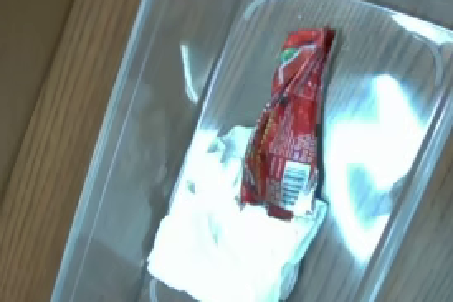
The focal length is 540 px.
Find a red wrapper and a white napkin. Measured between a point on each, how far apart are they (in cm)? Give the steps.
Red wrapper: at (283, 165), depth ~ 35.3 cm
White napkin: at (228, 253), depth ~ 39.0 cm
Offset across the image ~ 7.2 cm
Depth offset = 39.0 - 35.3 = 3.7 cm
Total distance = sqrt(offset across the image**2 + depth offset**2) = sqrt(7.2**2 + 3.7**2) = 8.1 cm
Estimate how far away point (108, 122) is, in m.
0.333
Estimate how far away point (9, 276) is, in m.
0.506
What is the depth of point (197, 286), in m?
0.416
